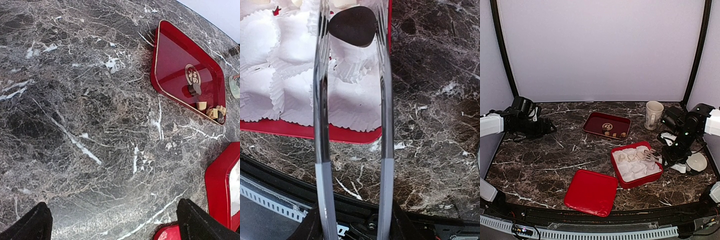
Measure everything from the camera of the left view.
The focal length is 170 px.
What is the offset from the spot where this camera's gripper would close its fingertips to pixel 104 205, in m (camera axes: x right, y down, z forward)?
(-0.018, 0.059, 0.116)

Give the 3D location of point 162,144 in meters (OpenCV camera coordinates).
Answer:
(0.068, 0.039, 0.270)

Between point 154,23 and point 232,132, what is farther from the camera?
point 232,132

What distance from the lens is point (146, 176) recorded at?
24.7 centimetres

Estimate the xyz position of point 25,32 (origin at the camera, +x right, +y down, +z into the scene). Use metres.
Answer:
(-0.124, -0.116, 0.183)

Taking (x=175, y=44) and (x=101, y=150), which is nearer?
(x=101, y=150)

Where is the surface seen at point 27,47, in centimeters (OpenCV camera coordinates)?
(-11.7, -9.3, 18.3)

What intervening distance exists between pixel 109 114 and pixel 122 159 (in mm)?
64

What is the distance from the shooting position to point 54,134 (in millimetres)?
190

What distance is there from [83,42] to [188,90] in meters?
0.217

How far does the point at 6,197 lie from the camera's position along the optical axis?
0.494ft

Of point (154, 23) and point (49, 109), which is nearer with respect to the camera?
point (49, 109)

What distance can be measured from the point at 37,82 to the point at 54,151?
0.280 ft

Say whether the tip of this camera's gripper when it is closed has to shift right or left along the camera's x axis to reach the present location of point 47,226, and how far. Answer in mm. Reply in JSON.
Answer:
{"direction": "left", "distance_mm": 40}

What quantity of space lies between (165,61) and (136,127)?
0.142 m

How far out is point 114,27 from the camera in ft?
0.838

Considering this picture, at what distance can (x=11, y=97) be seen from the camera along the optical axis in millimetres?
169

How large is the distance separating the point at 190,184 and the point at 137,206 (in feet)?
0.415

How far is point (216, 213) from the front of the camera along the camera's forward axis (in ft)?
1.002

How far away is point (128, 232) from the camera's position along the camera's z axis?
22.0 centimetres

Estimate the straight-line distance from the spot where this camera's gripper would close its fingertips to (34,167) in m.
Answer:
0.124

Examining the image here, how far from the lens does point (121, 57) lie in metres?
0.253

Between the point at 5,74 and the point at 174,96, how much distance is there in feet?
0.873

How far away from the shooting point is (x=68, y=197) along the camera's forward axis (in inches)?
7.37

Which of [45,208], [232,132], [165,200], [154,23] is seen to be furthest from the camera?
[232,132]

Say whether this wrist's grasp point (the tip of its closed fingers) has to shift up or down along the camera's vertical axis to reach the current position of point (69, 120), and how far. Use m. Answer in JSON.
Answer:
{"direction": "up", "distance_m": 0.054}

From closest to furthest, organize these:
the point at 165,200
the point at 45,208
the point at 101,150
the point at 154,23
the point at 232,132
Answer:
the point at 45,208 → the point at 101,150 → the point at 165,200 → the point at 154,23 → the point at 232,132
